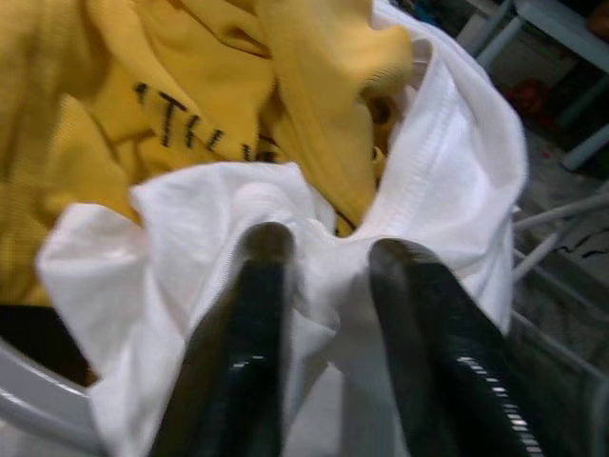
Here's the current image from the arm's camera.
Is the spot at 497,327 nearer than 140 mm to the camera or not? Reply YES or NO. Answer: YES
From the white garment at pixel 324,242, how far is the spot at 538,300, in mm? Roughly is fine. Reply in plain English. Answer: approx 1223 mm
Hey, which is nearer the camera, the spot at 263,288 or the spot at 323,244? Reply in plain English. Answer: I'd say the spot at 263,288.
What depth does the camera see the white garment at pixel 324,242 at, in mm? Roughly is fine. Reply in plain English. Answer: Maybe 134 mm.
Give me the depth of the spot at 36,383. In mm, please. Roughly is fine. Reply in plain English. Answer: That's 114 mm.
Check whether the distance from the camera to the spot at 291,80 is below 70 mm. Reply YES or NO. Answer: NO
